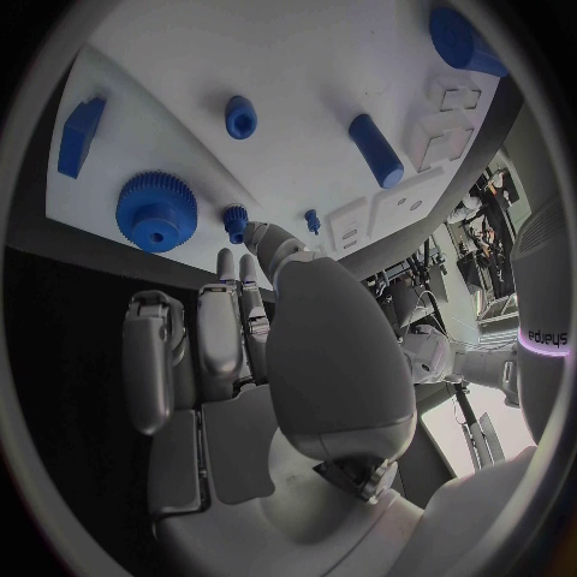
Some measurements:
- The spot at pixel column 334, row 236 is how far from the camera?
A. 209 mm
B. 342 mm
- A.
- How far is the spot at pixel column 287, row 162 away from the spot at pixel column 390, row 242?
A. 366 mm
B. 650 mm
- A.
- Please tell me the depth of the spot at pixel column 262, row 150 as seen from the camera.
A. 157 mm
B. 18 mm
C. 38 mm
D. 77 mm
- D.
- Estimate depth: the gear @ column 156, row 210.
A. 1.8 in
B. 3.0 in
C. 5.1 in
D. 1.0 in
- B.
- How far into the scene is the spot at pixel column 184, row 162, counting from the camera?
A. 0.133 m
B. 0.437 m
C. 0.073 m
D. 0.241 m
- C.
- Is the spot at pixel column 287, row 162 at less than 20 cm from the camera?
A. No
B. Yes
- B.
